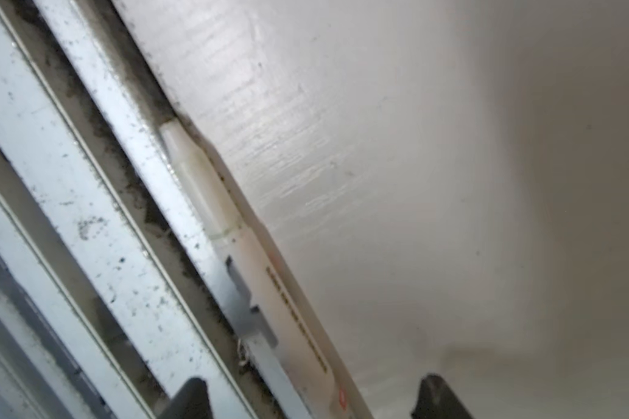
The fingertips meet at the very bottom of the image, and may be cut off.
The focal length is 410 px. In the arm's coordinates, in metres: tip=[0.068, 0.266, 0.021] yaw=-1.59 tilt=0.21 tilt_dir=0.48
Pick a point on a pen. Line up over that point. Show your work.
Pen: pixel (285, 312)
Where the gripper would land: (313, 365)
Offset right in the picture: about -0.007 m
Offset up in the picture: about 0.014 m
Picture right, in the arm's axes = (cos(yaw), sin(yaw)) = (cos(-1.59), sin(-1.59)) = (-0.019, -1.000)
Picture up, in the arm's axes = (-sin(yaw), cos(yaw)) = (1.000, -0.019)
Move = offset right * picture right + offset up * picture up = -0.007 * (-0.019, -1.000) + 0.014 * (1.000, -0.019) = (0.014, 0.007) m
Target = tip + move = (0.068, 0.266) + (0.014, 0.007) = (0.082, 0.273) m
Distance to move = sqrt(0.014^2 + 0.007^2) = 0.016 m
Lined up before moving (within 0.02 m)? 0.016 < 0.02, so yes
